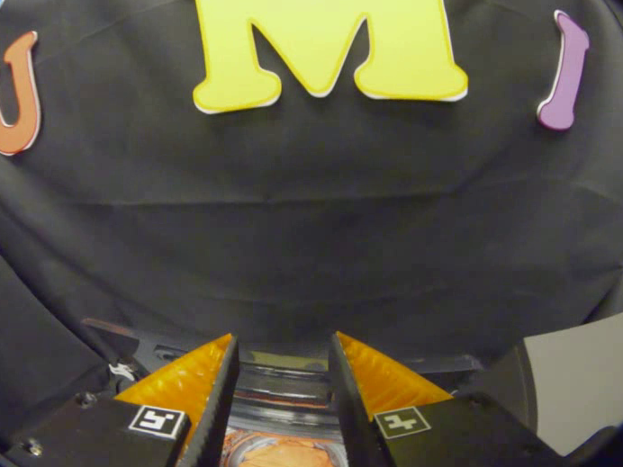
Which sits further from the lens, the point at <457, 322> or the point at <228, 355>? the point at <457, 322>
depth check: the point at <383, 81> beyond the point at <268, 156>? no
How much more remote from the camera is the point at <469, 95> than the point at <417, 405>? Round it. approximately 25 cm
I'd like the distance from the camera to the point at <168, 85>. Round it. approximately 31 cm
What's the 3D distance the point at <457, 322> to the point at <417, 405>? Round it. approximately 80 cm
